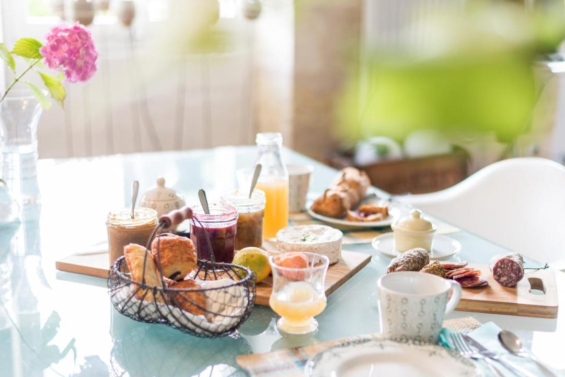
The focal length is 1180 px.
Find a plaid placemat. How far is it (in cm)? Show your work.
Position in the image: (360, 232)
Edges: (290, 223), (458, 231)
Size in pixels = √((458 - 290)² + (231 - 223)²) = 168 px
Real size ≈ 32.2 cm
Distance = focal length · real size / size in pixels = 1180 · 32.2 / 168 = 226.2 cm
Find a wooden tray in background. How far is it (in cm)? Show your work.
Position in the image: (262, 288)
Edges: (55, 266), (360, 269)
Size in pixels = √((360 - 55)² + (269 - 266)²) = 305 px
Real size ≈ 51.3 cm
Distance = focal length · real size / size in pixels = 1180 · 51.3 / 305 = 198.5 cm
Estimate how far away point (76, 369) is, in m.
1.638
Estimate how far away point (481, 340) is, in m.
1.684
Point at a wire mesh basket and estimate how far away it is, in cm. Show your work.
Position in the image: (183, 303)
Edges: (107, 281), (254, 301)
Size in pixels = √((254 - 107)² + (301 - 281)²) = 148 px
Real size ≈ 21.2 cm
Distance = focal length · real size / size in pixels = 1180 · 21.2 / 148 = 169.0 cm
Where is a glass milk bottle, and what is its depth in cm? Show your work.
Position in the image: (273, 183)
Edges: (269, 133), (276, 236)
Size in pixels = √((276 - 269)² + (236 - 133)²) = 103 px
Real size ≈ 19.6 cm
Distance = focal length · real size / size in pixels = 1180 · 19.6 / 103 = 224.5 cm
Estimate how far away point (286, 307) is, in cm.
172.1
